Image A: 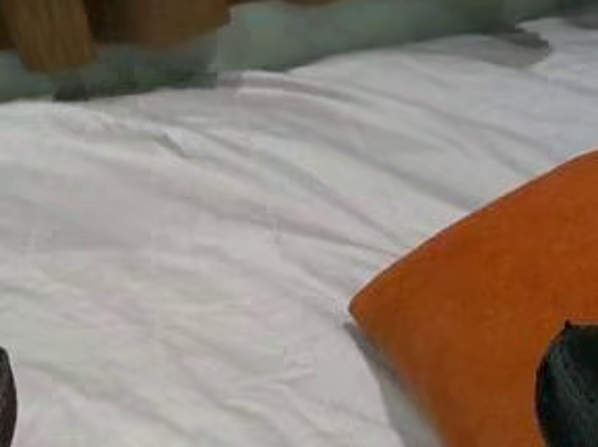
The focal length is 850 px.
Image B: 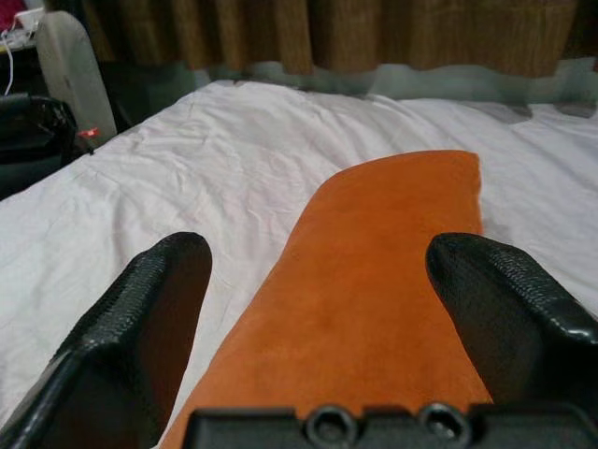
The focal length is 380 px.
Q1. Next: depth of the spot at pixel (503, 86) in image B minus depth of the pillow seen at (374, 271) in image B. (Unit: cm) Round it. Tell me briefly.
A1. by 60 cm

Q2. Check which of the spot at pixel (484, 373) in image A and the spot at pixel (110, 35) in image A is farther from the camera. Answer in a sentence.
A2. I'd go with the spot at pixel (110, 35) in image A.

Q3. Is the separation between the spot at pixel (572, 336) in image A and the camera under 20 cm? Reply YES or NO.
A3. YES

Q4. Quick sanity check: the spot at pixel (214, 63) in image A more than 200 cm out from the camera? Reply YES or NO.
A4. NO

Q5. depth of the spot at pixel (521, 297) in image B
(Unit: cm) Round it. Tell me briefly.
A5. Somewhere near 7 cm.

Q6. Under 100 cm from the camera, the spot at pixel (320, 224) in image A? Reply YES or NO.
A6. YES

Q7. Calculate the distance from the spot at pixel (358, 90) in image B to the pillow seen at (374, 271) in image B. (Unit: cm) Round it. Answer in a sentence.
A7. That's roughly 84 cm.

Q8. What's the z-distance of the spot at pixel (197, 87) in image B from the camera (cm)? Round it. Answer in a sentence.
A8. I'd estimate 122 cm.

